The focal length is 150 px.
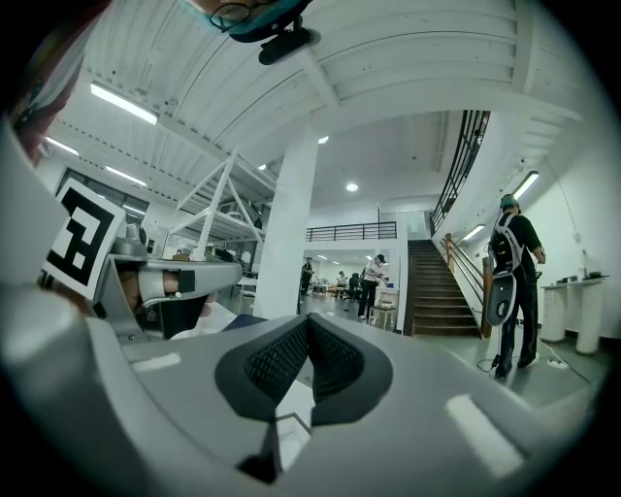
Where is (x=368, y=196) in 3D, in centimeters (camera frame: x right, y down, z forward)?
(249.7, -207.9, 601.0)

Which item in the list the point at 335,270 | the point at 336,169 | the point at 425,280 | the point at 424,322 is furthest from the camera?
the point at 335,270

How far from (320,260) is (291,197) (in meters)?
5.72

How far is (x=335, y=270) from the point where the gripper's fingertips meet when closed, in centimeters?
632.1

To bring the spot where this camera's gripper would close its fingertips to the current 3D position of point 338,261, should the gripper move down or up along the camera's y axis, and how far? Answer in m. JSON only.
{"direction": "down", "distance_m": 0.705}

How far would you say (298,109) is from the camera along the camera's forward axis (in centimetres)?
133.8

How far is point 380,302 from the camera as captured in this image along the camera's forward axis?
2435 mm

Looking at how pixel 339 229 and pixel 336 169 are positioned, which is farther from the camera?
pixel 339 229

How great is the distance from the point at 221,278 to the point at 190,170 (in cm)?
380.6

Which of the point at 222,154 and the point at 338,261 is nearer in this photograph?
the point at 222,154

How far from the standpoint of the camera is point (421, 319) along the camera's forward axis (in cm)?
197.1

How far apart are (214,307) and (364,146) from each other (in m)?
5.53

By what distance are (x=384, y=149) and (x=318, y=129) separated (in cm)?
403.0

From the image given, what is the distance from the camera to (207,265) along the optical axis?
117mm

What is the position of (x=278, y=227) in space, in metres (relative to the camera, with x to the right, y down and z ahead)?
(-0.240, -0.124, 1.079)

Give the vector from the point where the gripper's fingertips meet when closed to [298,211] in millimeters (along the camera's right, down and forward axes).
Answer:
(-96, -321, 1064)

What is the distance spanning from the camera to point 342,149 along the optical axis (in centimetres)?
444.4

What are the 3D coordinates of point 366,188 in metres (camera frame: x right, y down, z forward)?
(2.415, -2.421, 5.977)

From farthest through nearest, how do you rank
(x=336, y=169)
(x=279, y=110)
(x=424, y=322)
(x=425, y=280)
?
(x=336, y=169)
(x=425, y=280)
(x=424, y=322)
(x=279, y=110)

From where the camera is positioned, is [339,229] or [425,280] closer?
[425,280]

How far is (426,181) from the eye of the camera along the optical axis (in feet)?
15.01

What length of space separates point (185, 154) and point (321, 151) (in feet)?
13.45

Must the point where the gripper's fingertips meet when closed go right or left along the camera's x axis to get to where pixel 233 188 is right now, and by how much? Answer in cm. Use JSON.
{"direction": "left", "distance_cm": 52.5}

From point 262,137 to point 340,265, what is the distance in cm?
541.6

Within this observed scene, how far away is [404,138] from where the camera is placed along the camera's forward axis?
348.3 centimetres

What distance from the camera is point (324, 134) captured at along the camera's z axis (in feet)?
4.61

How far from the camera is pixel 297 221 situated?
1.16 m
